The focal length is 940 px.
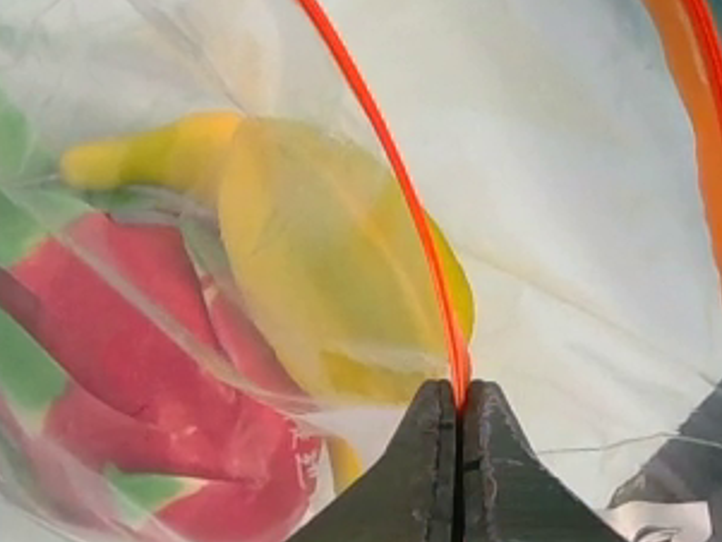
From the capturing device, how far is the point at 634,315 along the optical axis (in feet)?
1.523

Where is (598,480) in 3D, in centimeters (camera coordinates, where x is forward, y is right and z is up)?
(43.3, 11.3, -10.0)

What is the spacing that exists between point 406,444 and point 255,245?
161mm

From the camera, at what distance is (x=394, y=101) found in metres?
0.415

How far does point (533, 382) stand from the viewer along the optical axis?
425 mm

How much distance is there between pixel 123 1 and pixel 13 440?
6.60 inches

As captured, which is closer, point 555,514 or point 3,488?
point 555,514

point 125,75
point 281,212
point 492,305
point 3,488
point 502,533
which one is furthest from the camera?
point 492,305

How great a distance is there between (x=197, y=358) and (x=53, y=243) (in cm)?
5.4

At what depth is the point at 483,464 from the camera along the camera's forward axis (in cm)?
10.6

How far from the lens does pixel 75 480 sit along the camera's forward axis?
0.899 ft

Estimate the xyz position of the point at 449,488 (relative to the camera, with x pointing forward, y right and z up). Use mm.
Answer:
(102, 10, -24)

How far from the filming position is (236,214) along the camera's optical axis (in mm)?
277

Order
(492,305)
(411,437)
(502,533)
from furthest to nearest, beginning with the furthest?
(492,305) > (411,437) > (502,533)

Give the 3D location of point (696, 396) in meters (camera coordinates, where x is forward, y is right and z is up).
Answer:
(0.473, 0.176, -0.066)

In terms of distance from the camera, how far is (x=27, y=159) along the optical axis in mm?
318

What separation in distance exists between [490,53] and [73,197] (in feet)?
0.736

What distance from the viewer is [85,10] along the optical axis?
1.161 feet

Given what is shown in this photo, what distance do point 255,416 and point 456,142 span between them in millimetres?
198

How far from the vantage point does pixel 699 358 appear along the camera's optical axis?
18.96 inches

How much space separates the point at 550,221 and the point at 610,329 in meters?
0.062

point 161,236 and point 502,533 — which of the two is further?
point 161,236

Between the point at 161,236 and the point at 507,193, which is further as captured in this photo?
the point at 507,193
